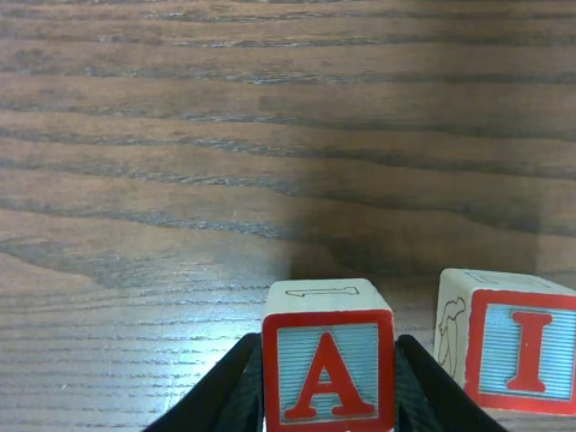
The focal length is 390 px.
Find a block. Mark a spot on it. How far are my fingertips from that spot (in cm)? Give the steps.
Where the fingertips would meet: pixel (322, 354), depth: about 9.5 cm
Block: pixel (327, 328), depth: about 8.4 cm
Ahead = object depth - fingertip depth = 8.4 - 9.5 = -1.1 cm
Right of the fingertips: about 0.1 cm
Down from the fingertips: about -1.0 cm
Total distance = sqrt(ahead^2 + right^2 + down^2) = sqrt((-1.1)^2 + 0.1^2 + (-1.0)^2) = 1.5 cm
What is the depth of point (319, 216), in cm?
12.6
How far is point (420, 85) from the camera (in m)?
0.12
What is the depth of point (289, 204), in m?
0.13
